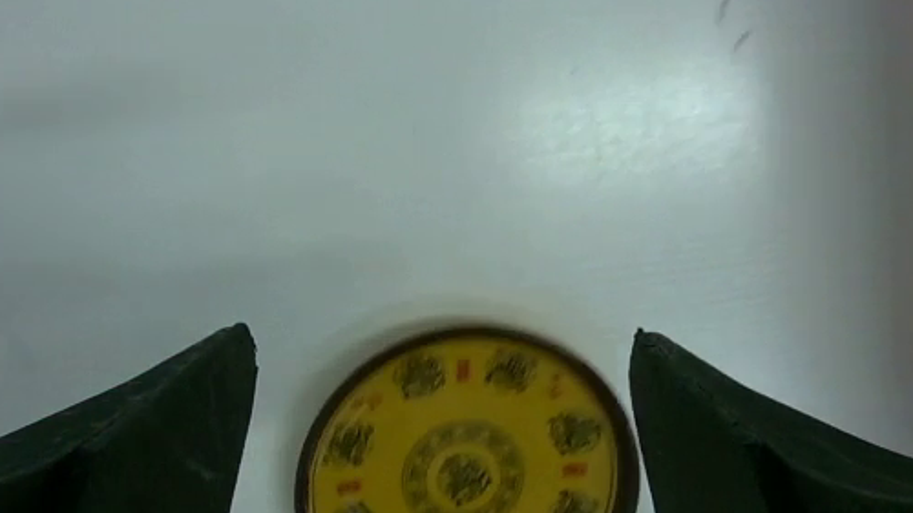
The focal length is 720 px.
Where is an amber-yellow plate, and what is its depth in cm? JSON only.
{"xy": [468, 468], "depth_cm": 32.2}
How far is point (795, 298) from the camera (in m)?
0.33
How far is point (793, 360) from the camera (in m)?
0.34
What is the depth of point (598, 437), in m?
0.33
